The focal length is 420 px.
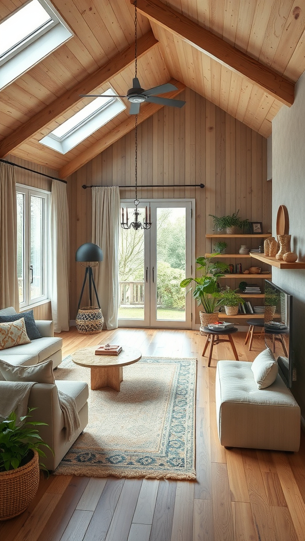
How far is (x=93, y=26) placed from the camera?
448 cm

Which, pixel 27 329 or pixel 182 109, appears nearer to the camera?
pixel 27 329

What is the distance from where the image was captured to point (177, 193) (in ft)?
24.3

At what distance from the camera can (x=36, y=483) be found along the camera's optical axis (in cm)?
244

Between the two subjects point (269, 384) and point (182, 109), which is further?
point (182, 109)

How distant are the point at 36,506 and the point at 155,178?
19.4ft

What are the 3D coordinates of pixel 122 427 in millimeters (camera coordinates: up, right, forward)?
(-1314, -250, 3492)

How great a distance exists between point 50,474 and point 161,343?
3742 millimetres

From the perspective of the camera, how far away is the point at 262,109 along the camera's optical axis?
5516mm

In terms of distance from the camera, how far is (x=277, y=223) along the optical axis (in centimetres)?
441

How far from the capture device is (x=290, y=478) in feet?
9.05

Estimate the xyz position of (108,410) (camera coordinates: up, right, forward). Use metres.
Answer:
(-1.29, -0.40, 3.83)

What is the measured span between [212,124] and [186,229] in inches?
73.2

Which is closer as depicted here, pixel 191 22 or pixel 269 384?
pixel 269 384

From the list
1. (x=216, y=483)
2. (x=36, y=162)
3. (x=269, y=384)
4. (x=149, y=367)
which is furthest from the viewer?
(x=36, y=162)

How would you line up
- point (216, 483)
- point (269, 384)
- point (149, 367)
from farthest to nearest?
point (149, 367), point (269, 384), point (216, 483)

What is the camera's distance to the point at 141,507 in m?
2.45

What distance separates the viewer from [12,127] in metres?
5.22

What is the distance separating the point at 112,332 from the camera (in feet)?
23.8

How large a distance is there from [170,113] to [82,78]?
97.3 inches

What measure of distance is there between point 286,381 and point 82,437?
5.73ft

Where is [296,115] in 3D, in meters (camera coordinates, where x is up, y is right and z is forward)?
(1.39, 1.28, 3.74)

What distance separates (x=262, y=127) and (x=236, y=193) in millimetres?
1194
